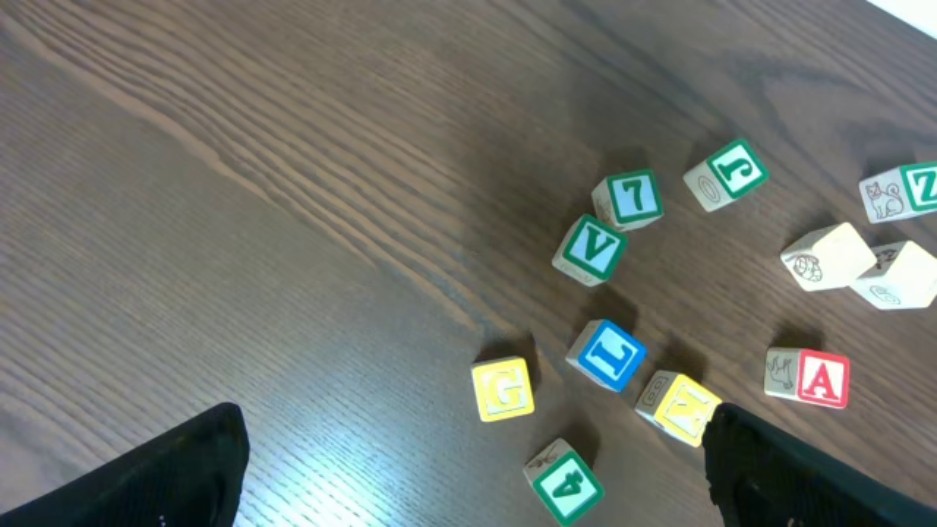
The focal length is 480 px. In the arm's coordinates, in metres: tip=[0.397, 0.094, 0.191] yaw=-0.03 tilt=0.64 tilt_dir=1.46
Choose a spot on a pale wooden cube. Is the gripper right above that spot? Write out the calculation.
Pale wooden cube: at (896, 284)
Going straight down, the gripper lands at: (449, 376)
Offset right in the picture ≈ 0.263 m
Offset up in the picture ≈ 0.057 m
Picture right, in the arm's axes = (cos(yaw), sin(yaw)) = (cos(-0.03), sin(-0.03)) = (1.000, -0.030)
Picture up, in the arm's axes = (-sin(yaw), cos(yaw)) = (0.030, 1.000)
Move = offset right × picture right + offset up × picture up = 0.263 × (1.000, -0.030) + 0.057 × (0.030, 1.000) = (0.265, 0.049) m
Goal = tip + move = (0.397, 0.094) + (0.265, 0.049) = (0.662, 0.143) m
Length of the move = √(0.265² + 0.049²) = 0.269 m
Lined up (within 0.02 m)? 0.269 ≥ 0.02, so no
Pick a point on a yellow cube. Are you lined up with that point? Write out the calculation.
Yellow cube: at (499, 375)
Going straight down, the gripper lands at: (449, 376)
Offset right in the picture ≈ 0.027 m
Offset up in the picture ≈ 0.002 m
Picture right, in the arm's axes = (cos(yaw), sin(yaw)) = (cos(-0.03), sin(-0.03)) = (1.000, -0.030)
Picture up, in the arm's axes = (-sin(yaw), cos(yaw)) = (0.030, 1.000)
Move = offset right × picture right + offset up × picture up = 0.027 × (1.000, -0.030) + 0.002 × (0.030, 1.000) = (0.027, 0.001) m
Goal = tip + move = (0.397, 0.094) + (0.027, 0.001) = (0.424, 0.095) m
Length of the move = √(0.027² + 0.001²) = 0.027 m
Lined up (within 0.02 m)? 0.027 ≥ 0.02, so no
